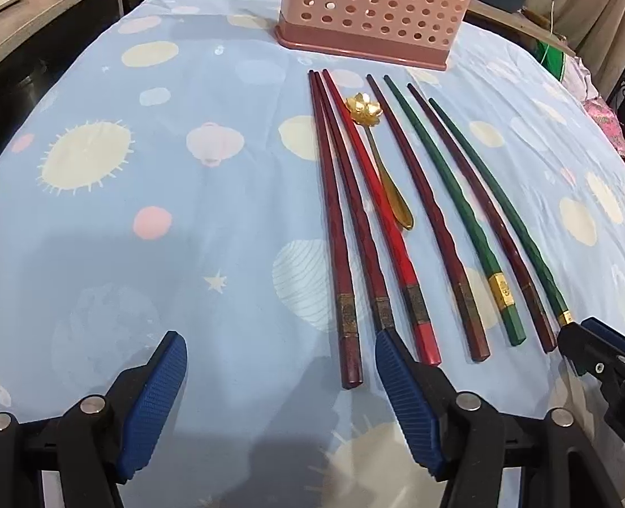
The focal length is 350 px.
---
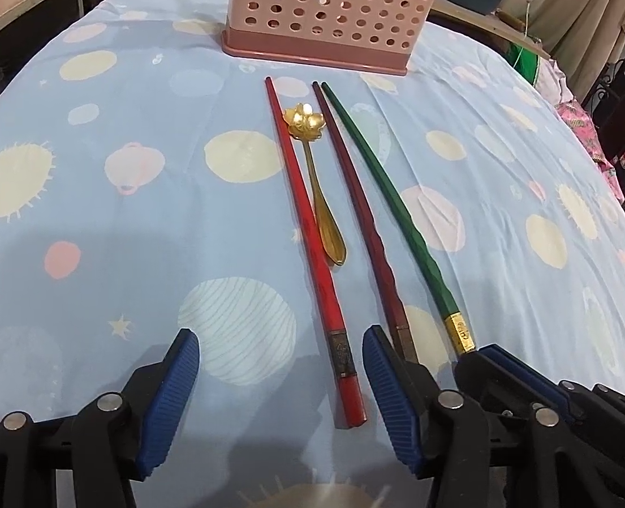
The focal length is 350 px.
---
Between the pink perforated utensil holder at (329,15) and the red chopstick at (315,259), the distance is 21.7 centimetres.
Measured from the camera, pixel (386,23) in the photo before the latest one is 26.6 centimetres away.
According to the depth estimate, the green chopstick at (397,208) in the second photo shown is 19.1 centimetres from the camera.
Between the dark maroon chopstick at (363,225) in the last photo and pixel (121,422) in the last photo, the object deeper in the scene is the dark maroon chopstick at (363,225) in the last photo.
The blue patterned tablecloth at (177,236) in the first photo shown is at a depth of 15.5 centimetres.
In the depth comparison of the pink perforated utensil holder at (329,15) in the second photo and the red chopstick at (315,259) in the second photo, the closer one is the red chopstick.
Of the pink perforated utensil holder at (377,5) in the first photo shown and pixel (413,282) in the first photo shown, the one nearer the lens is pixel (413,282) in the first photo shown.
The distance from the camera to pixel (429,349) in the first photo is 14.3 centimetres.
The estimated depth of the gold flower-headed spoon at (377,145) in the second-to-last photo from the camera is 21.8 centimetres.
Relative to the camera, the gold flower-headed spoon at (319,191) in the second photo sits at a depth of 18.8 centimetres.
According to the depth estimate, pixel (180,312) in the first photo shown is 13.6 centimetres from the camera.
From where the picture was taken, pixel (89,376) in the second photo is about 10.8 centimetres away.
